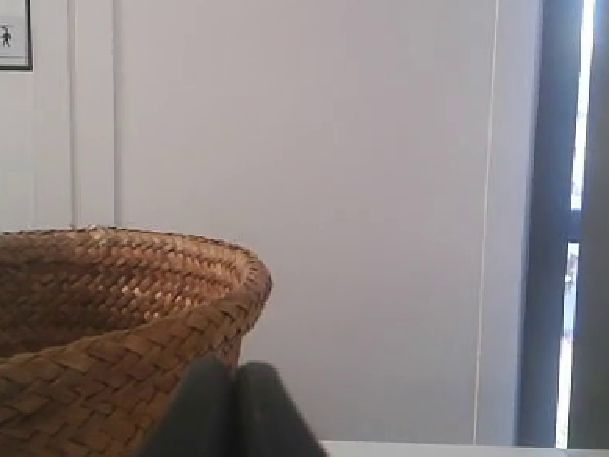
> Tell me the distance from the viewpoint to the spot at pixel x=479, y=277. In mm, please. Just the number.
994
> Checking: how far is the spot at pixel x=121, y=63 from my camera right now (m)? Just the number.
0.967
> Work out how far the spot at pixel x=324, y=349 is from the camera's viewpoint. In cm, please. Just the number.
101.6
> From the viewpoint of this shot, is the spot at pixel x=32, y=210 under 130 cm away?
Yes
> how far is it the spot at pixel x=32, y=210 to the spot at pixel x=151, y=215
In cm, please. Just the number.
16.3
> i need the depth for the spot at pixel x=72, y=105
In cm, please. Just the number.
97.9
